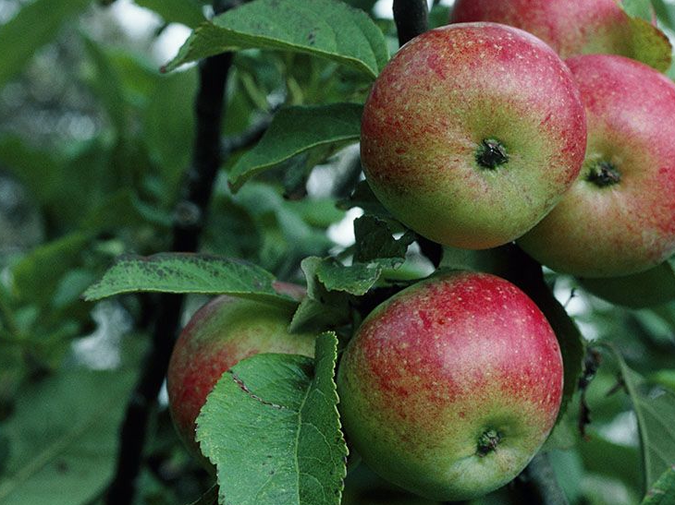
For my lab report, what is the width of the apple at <451, 386>?
6.9 centimetres

